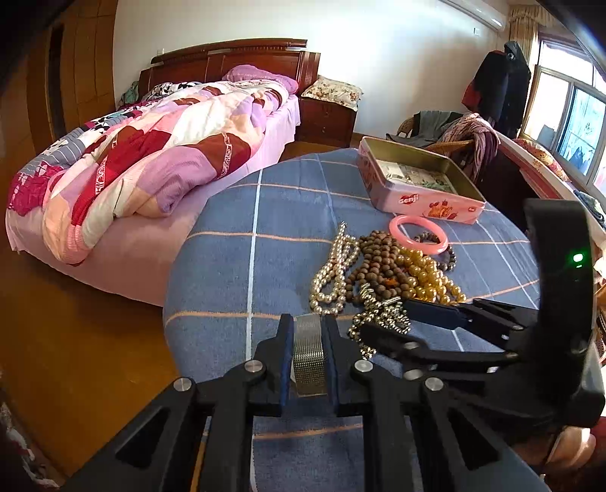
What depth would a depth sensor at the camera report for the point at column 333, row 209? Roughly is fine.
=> Around 11 in
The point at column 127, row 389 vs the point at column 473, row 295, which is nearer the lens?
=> The point at column 473, row 295
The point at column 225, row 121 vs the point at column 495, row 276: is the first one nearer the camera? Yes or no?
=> No
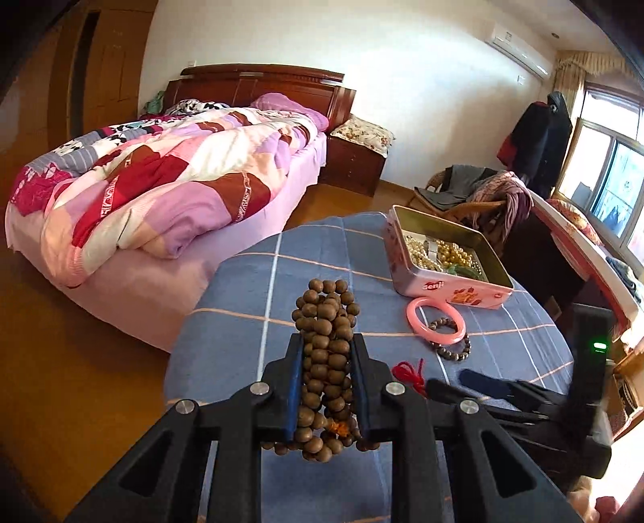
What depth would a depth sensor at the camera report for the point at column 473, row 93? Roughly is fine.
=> Around 63 in
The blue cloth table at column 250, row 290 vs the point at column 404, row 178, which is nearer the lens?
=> The blue cloth table at column 250, row 290
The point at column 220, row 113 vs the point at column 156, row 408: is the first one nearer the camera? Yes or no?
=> No
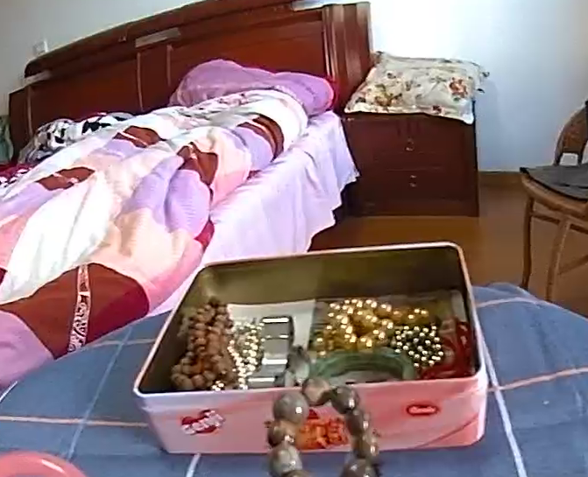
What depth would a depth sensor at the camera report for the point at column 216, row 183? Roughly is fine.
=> Around 48 in
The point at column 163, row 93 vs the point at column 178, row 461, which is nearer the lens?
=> The point at column 178, row 461
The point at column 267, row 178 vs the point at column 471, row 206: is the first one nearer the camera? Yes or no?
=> Yes
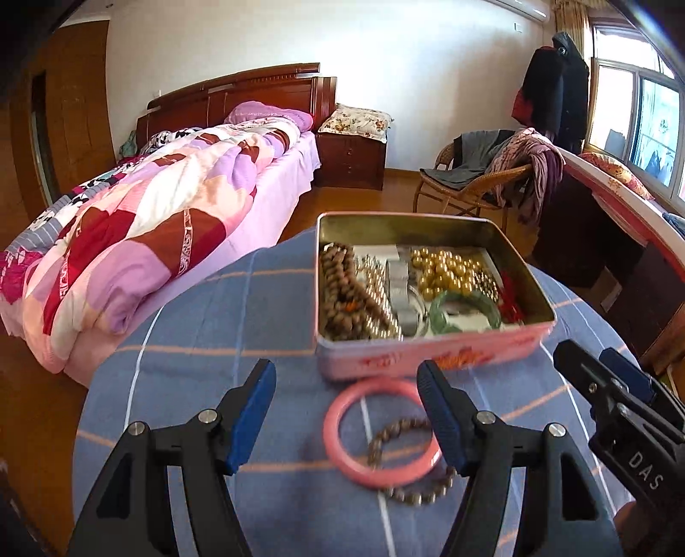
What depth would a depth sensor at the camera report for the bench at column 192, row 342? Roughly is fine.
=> Around 8 in
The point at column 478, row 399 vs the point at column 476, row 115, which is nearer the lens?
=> The point at column 478, row 399
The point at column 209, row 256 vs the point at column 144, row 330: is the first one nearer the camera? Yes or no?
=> No
